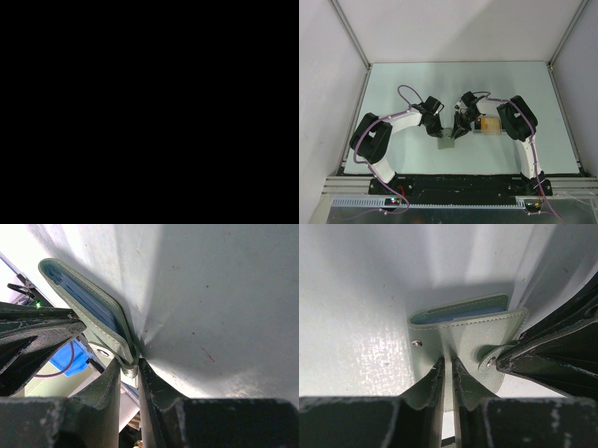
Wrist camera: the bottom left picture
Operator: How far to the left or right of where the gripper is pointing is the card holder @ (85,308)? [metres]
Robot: Should be 0.026 metres to the left.
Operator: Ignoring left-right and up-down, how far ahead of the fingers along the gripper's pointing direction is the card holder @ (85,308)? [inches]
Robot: I'd say 0.2 inches.
